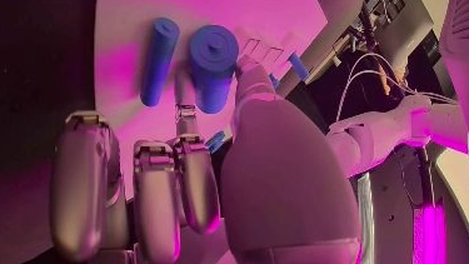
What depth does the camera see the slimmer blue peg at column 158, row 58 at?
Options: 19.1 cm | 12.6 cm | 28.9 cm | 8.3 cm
8.3 cm
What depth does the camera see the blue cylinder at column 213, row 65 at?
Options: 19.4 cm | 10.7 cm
10.7 cm
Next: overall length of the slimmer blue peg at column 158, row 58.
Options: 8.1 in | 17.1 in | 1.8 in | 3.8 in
1.8 in
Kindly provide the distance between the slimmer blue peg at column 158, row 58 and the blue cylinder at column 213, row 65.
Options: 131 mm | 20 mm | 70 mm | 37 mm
37 mm
